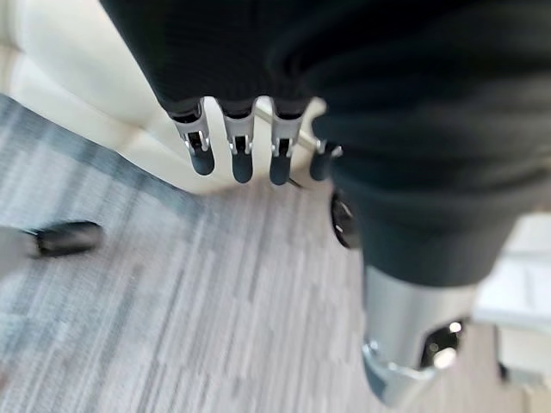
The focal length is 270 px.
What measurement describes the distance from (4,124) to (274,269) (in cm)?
82.3

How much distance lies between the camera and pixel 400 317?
0.061 metres

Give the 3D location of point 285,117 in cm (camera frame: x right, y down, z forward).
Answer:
(0.2, -5.2, 13.3)

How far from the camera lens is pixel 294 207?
116.9 cm

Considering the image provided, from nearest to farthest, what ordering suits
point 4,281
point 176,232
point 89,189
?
point 4,281, point 89,189, point 176,232

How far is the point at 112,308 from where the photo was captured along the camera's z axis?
2.100 ft

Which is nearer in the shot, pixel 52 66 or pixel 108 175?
pixel 52 66

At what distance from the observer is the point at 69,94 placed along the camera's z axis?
16.65 inches

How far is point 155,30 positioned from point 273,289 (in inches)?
39.88

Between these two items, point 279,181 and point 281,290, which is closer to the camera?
point 279,181

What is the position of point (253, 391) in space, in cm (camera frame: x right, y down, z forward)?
(-9.5, 57.3, 91.9)

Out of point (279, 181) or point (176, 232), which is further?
point (176, 232)

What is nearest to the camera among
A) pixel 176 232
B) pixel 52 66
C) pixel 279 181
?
pixel 279 181

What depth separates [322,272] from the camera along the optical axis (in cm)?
127.8

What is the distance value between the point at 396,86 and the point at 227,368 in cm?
96.2

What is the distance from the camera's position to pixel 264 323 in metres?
0.983

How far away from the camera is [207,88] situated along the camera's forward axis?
0.079 meters

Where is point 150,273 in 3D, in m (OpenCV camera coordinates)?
(-0.343, 0.133, 0.707)

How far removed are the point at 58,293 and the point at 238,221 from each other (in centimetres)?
50.9

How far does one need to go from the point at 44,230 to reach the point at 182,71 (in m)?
0.645

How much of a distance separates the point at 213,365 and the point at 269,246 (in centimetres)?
43.0

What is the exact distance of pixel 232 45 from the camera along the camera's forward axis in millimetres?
62

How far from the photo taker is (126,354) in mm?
653
